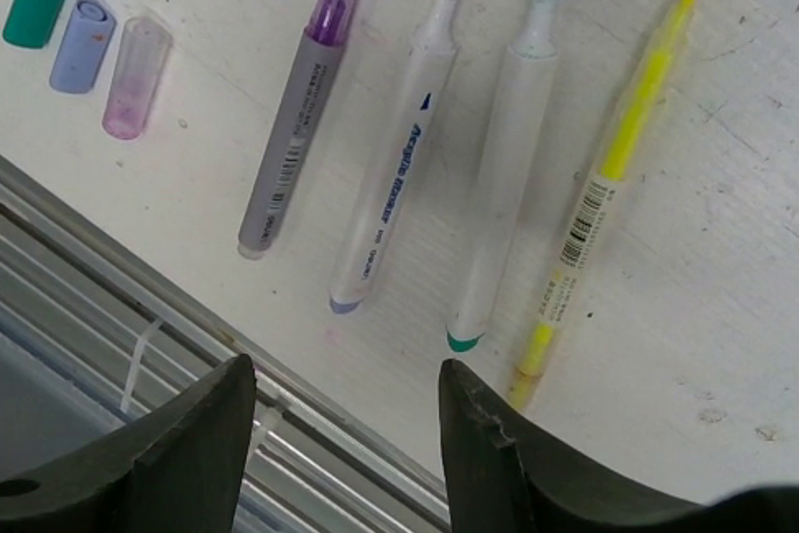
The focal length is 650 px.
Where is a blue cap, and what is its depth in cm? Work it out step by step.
Position in the image: (92, 25)
Opposite edges: (68, 93), (98, 4)
Span in pixels = √((98 - 68)² + (93 - 4)²) = 94 px
True span ≈ 3.1 cm
Depth = focal length · true span / span in pixels = 650 · 3.1 / 94 = 21.4 cm
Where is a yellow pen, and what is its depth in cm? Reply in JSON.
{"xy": [640, 99], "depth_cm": 14.8}
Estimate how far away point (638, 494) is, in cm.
7.5
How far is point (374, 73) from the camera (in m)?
0.175
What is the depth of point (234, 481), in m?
0.132
